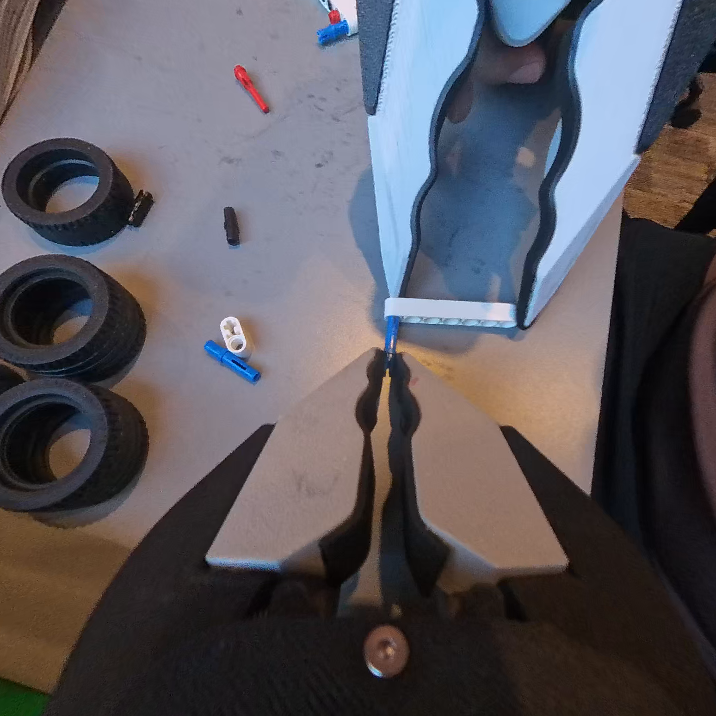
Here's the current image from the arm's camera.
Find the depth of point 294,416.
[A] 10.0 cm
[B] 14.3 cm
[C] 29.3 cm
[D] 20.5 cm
[A]
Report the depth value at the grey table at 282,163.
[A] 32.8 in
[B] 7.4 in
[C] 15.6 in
[B]
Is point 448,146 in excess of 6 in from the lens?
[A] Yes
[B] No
[A]
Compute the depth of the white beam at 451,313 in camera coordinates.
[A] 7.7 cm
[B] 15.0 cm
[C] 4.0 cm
[B]
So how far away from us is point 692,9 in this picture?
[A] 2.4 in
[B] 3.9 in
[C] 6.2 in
[B]
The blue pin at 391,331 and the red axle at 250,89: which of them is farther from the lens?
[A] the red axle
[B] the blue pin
[A]
